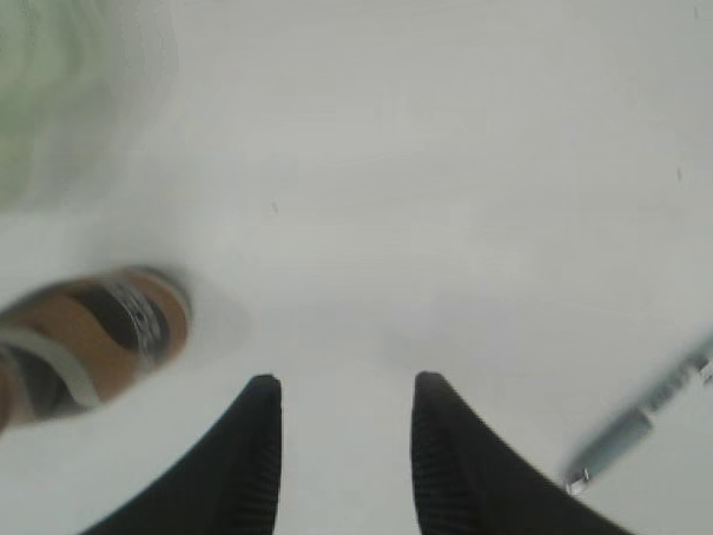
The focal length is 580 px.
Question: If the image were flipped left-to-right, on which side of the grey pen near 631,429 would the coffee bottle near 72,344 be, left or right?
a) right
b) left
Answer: a)

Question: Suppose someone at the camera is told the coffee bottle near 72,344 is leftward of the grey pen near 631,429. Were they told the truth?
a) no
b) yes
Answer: b)

